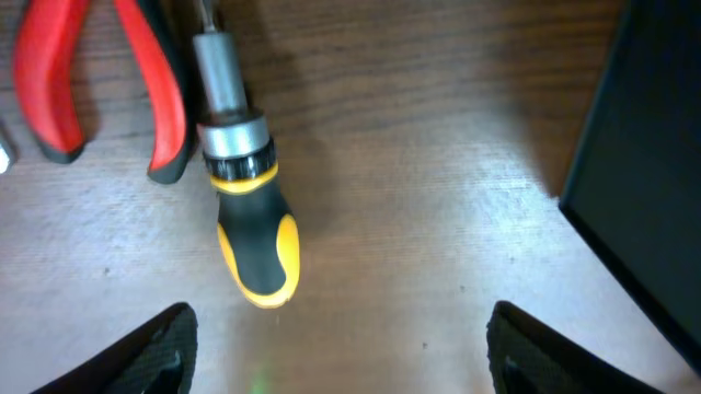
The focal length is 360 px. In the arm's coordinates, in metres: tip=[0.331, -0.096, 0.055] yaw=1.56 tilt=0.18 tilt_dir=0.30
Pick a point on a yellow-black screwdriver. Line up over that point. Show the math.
Yellow-black screwdriver: pixel (259, 236)
Where the gripper would land: (341, 181)
Gap right in the picture ≈ -0.029 m
Gap up in the picture ≈ 0.001 m
Picture right, in the arm's axes = (cos(yaw), sin(yaw)) = (cos(1.56), sin(1.56)) = (0.011, 1.000)
Picture up, in the arm's axes = (-sin(yaw), cos(yaw)) = (-1.000, 0.011)
Move = gap right * picture right + gap up * picture up = -0.029 * (0.011, 1.000) + 0.001 * (-1.000, 0.011) = (-0.001, -0.029) m
Goal = tip + move = (0.331, -0.096) + (-0.001, -0.029) = (0.330, -0.125) m
Distance to move = sqrt((-0.001)^2 + (-0.029)^2) = 0.029 m
Lined up already (within 0.02 m)? 0.029 >= 0.02, so no
